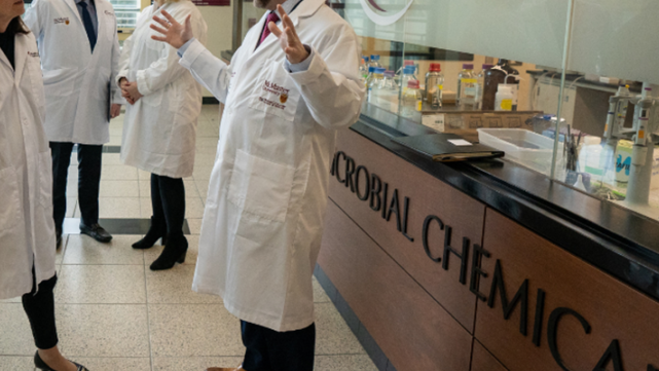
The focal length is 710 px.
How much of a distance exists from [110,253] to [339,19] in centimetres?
237

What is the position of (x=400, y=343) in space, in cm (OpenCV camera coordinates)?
(25, 56, 264)

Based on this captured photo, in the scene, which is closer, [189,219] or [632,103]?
[632,103]

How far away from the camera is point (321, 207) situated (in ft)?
7.02

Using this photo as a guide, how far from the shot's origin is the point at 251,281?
83.9 inches

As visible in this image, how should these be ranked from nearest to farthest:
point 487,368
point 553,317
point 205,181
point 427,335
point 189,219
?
point 553,317, point 487,368, point 427,335, point 189,219, point 205,181

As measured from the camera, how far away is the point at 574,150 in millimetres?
2124

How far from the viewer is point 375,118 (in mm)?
3208

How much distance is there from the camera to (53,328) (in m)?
2.50

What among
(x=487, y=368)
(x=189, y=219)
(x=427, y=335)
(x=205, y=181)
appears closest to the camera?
(x=487, y=368)

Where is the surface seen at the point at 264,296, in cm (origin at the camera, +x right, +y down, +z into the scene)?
(-19, 33, 213)

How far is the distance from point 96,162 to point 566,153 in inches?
105

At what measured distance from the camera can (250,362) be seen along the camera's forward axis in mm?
2649

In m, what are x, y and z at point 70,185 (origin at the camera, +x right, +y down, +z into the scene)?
(-2.02, 0.01, 5.40)

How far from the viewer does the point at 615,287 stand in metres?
1.55

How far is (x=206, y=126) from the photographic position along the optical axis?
28.0 feet

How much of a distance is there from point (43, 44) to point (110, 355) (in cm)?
179

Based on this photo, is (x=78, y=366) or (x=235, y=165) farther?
(x=78, y=366)

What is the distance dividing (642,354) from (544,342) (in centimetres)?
33

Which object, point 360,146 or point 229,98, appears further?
point 360,146

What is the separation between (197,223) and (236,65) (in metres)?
2.54

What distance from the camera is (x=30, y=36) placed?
223 centimetres

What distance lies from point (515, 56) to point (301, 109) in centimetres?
96
